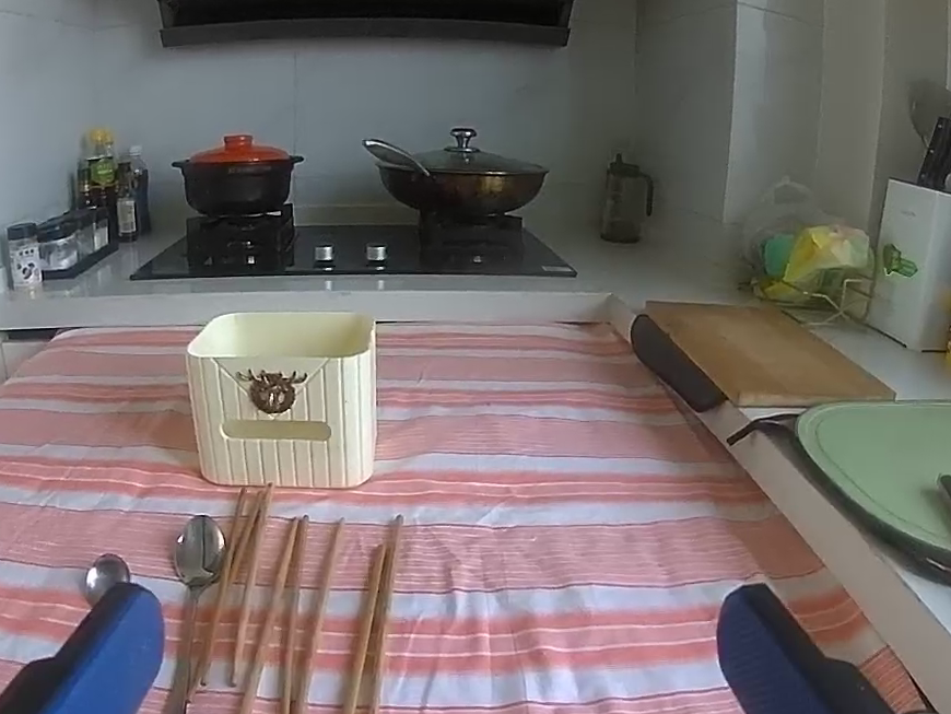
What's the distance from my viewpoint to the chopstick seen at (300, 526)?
53.4 centimetres
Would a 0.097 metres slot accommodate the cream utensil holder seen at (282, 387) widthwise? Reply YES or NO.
NO
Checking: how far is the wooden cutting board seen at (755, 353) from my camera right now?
72.7 centimetres
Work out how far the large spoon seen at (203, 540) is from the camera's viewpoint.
48.5 centimetres
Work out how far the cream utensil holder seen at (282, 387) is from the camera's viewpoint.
55.1 centimetres
